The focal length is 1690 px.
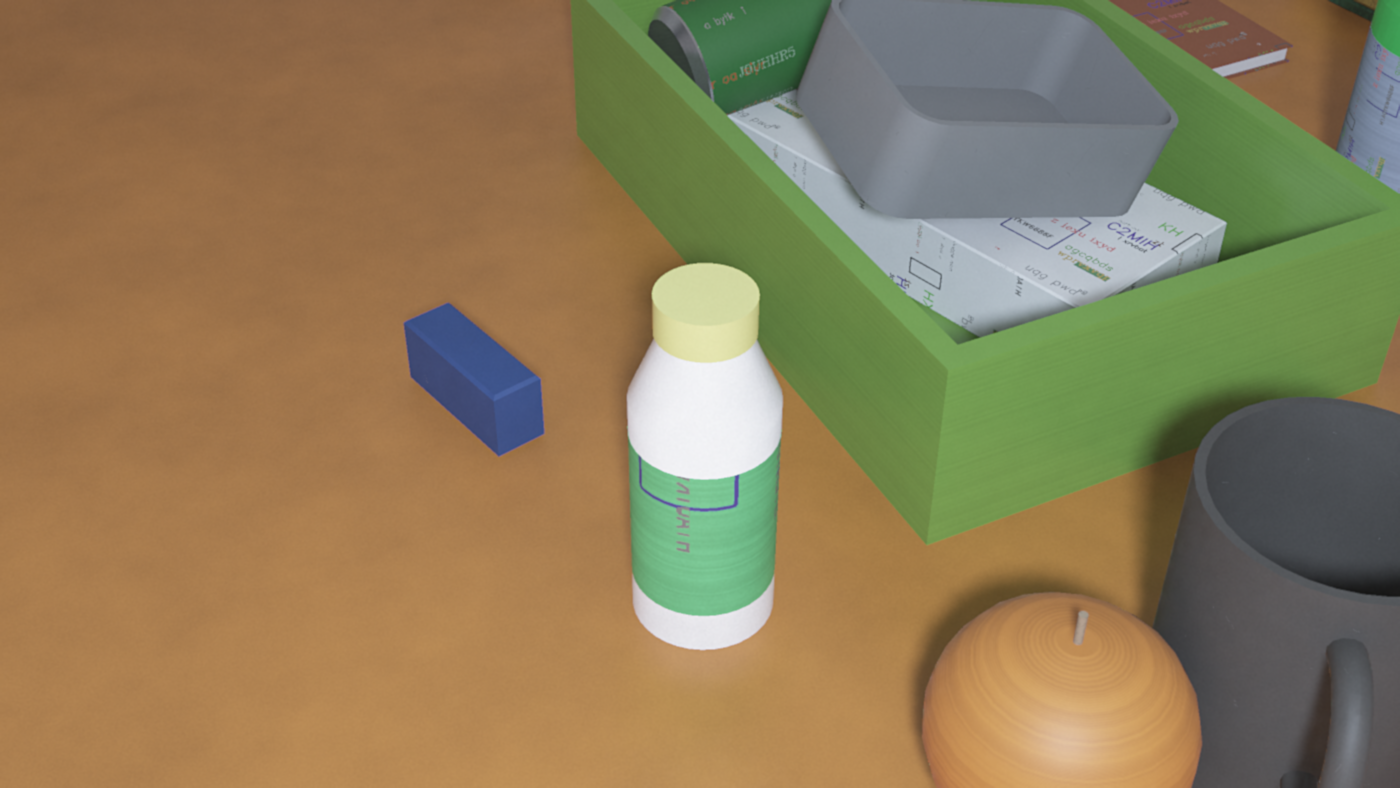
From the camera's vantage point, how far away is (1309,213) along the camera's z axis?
63.0cm

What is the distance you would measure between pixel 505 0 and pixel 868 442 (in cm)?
40.4

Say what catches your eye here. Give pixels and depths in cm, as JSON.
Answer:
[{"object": "block", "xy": [475, 378], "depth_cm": 59.1}, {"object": "tray", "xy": [985, 84], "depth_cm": 68.6}]

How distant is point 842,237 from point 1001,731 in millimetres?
203

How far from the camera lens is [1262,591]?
1.417 feet

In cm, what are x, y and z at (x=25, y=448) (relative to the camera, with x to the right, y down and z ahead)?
(-24.1, 1.9, 60.3)

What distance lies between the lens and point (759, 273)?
24.82 inches

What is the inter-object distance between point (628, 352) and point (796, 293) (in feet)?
0.257

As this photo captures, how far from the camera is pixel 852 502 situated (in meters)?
0.583

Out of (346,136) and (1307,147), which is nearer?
(1307,147)

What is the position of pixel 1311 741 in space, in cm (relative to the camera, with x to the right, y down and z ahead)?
(16.4, 9.3, 45.2)

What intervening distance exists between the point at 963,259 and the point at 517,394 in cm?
17.9

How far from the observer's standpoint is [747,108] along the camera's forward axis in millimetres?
715

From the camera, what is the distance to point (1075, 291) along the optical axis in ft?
2.009

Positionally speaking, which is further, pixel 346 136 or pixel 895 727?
pixel 346 136

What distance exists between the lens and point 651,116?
2.248 feet

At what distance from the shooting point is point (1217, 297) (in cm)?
56.0

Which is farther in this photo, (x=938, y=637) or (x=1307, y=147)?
(x=1307, y=147)
